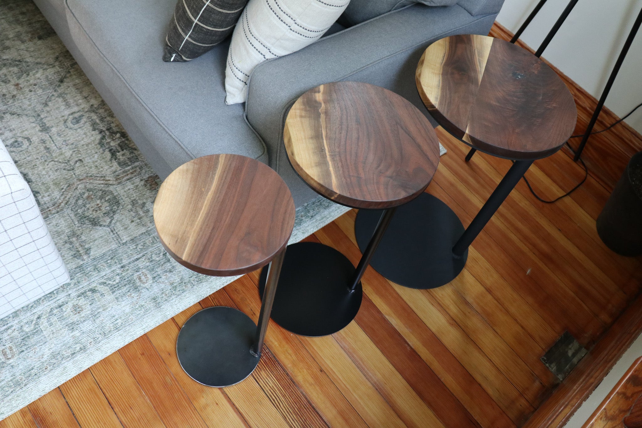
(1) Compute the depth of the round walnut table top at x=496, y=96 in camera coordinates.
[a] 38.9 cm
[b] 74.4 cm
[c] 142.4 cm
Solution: [c]
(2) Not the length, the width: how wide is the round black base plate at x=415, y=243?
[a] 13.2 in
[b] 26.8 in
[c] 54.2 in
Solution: [a]
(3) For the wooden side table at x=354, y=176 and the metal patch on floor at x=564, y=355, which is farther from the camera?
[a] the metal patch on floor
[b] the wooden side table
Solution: [a]
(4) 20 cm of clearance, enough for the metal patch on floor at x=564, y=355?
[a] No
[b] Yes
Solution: [b]
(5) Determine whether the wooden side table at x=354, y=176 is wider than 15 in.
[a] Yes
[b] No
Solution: [b]
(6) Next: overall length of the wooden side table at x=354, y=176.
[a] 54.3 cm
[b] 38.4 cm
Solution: [a]
